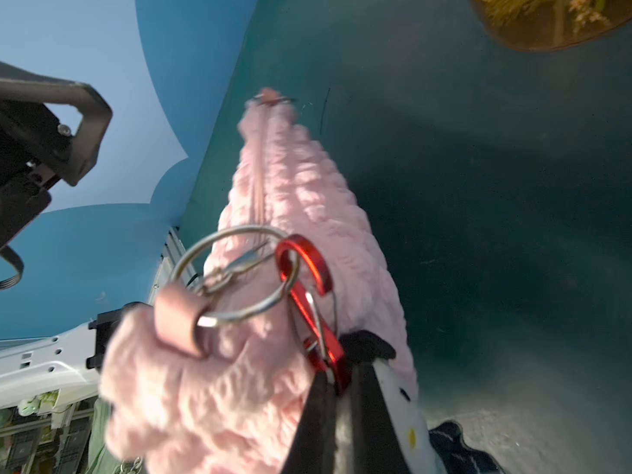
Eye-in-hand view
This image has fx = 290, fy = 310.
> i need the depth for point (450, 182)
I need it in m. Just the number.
0.250
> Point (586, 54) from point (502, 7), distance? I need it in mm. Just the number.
67
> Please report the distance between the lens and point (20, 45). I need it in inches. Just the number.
18.6
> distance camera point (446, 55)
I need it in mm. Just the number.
269
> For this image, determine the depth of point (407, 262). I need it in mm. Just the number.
270
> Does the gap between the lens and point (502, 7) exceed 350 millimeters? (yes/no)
No
